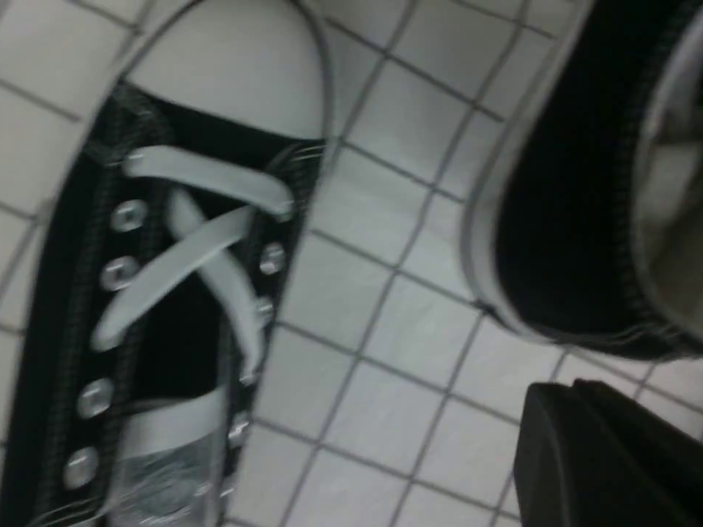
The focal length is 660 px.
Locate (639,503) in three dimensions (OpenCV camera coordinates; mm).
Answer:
(36, 30, 86)

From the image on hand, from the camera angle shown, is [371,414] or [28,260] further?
[371,414]

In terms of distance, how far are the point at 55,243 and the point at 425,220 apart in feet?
0.508

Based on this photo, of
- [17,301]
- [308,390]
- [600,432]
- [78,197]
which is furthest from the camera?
[308,390]

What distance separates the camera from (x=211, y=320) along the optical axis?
0.231 m

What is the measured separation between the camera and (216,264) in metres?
0.228

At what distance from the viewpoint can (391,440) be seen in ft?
0.957

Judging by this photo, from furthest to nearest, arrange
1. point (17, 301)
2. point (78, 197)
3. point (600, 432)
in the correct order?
point (17, 301), point (78, 197), point (600, 432)

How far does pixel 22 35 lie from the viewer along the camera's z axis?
9.44 inches

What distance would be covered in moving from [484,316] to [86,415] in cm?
17.8

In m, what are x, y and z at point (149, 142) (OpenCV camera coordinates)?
(-0.070, -0.042, 0.227)

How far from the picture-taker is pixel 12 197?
0.784 feet

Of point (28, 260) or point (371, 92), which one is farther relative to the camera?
point (371, 92)

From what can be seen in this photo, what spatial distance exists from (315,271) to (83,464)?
0.118 m

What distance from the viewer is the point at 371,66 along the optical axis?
284mm

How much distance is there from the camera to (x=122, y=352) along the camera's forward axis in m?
0.211

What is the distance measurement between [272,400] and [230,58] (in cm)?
14.1

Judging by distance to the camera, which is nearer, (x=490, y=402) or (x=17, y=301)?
(x=17, y=301)

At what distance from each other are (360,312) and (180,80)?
120 mm

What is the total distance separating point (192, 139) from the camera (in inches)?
9.41

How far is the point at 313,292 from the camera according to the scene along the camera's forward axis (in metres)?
0.278

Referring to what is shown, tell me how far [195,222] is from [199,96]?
2.44 inches

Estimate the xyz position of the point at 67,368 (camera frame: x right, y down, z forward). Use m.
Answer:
(-0.090, 0.033, 0.204)
